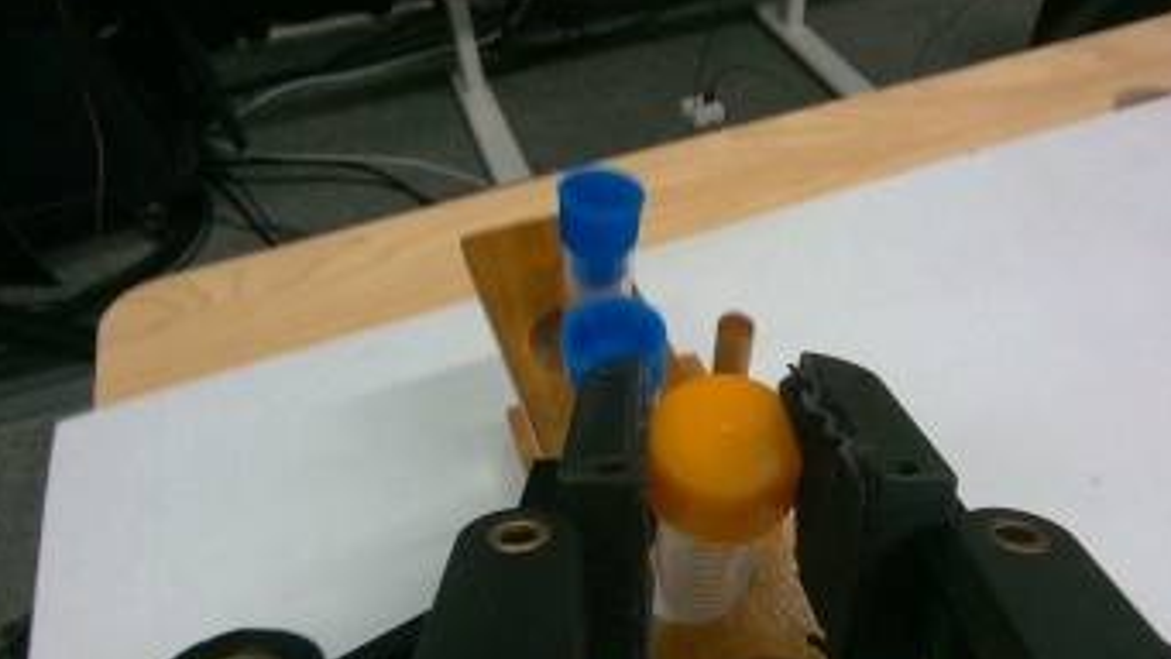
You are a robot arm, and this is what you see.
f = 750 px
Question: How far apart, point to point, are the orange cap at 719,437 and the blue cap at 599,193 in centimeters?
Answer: 6.6

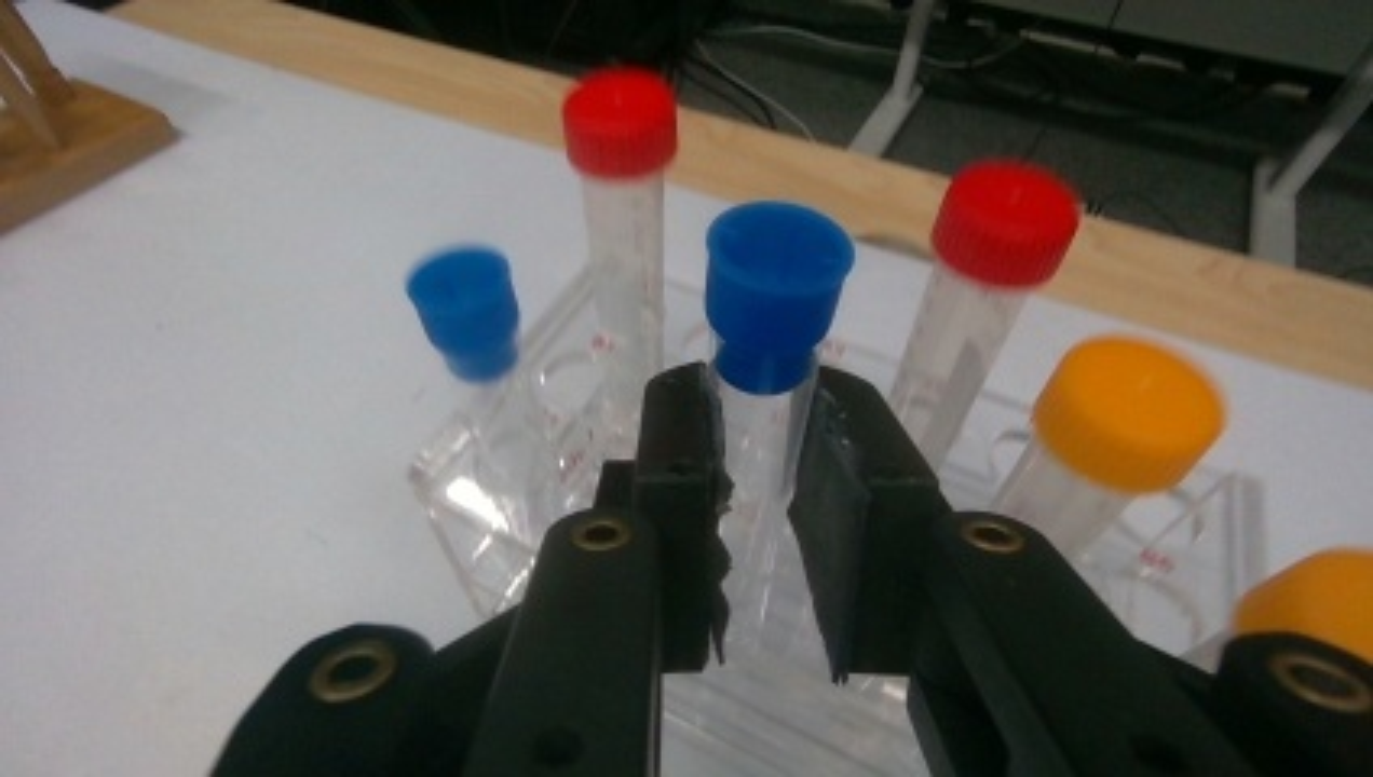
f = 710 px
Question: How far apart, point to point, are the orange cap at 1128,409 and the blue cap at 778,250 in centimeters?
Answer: 5.7

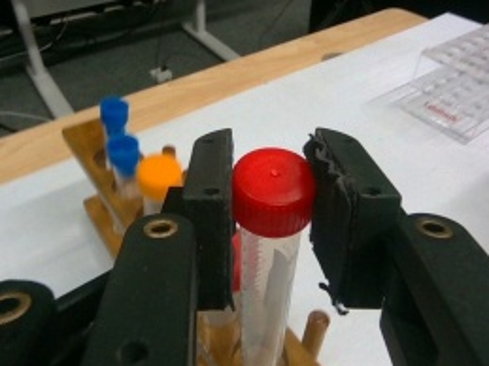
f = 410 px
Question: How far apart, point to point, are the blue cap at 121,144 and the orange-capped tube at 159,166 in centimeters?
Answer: 3.3

